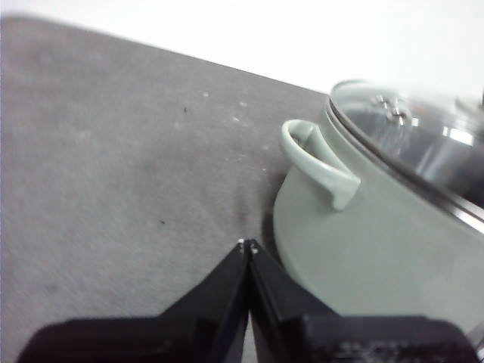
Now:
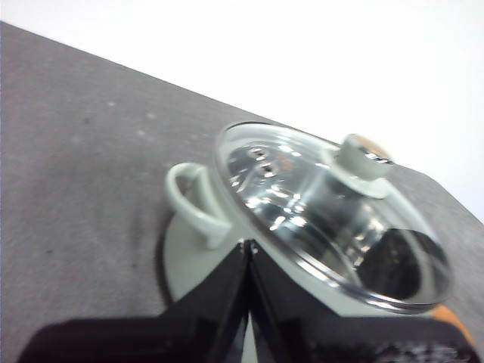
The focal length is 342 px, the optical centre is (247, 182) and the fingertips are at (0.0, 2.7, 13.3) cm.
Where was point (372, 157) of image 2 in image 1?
out of view
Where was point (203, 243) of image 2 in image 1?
[326, 204]
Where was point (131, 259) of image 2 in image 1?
[240, 233]
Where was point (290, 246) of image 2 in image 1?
[446, 195]
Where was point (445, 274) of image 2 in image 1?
out of view
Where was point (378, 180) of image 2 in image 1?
out of view
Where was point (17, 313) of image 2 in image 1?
[136, 277]
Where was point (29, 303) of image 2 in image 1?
[146, 268]
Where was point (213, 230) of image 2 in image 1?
[340, 185]
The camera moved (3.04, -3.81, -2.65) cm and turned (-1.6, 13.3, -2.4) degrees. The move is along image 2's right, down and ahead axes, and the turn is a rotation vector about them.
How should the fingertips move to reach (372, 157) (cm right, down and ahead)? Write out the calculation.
Same point in image 1: out of view, so can't triangulate
Estimated depth ≈ 27.3 cm
Right of the camera = (x - centre x) × depth / focal length = (372 - 247) × 27.3 / 342 = 10.0 cm
Down from the camera = (y - centre y) × depth / focal length = (157 - 182) × 27.3 / 342 = -2.0 cm
From the fingertips = (right, down, depth) - fingertips = (10.0, -2.0, 27.3) - (0.0, 2.7, 13.3) = (10.0, -4.7, 14.0) cm
Would the fingertips close on that exact spot? no
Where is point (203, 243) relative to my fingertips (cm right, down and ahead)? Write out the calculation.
Same point in image 1: (326, 204)
Lens distortion: small
Without the rotation = (326, 204) rotated by (1.6, -13.3, 2.4) degrees = (244, 196)
Parallax in y = 196 - 243 = -47 px
Pixels from centre = 196 - 182 = 14 px
Depth = (focal length × move down - pixels from centre × move ahead) / parallax = (342 × (-3.81) - 14 × (-2.65)) / (-47) = (-1303.02 - (-37.1)) / (-47) = -1265.92 / (-47) = 26.9 cm
Right of the camera = (x - centre x) × depth / focal length = (203 - 247) × 26.9 / 342 = -3.5 cm
Down from the camera = (y - centre y) × depth / focal length = (243 - 182) × 26.9 / 342 = 4.8 cm
From the fingertips = (right, down, depth) - fingertips = (-3.5, 4.8, 26.9) - (0.0, 2.7, 13.3) = (-3.5, 2.1, 13.6) cm
Would the fingertips close on that exact spot? no
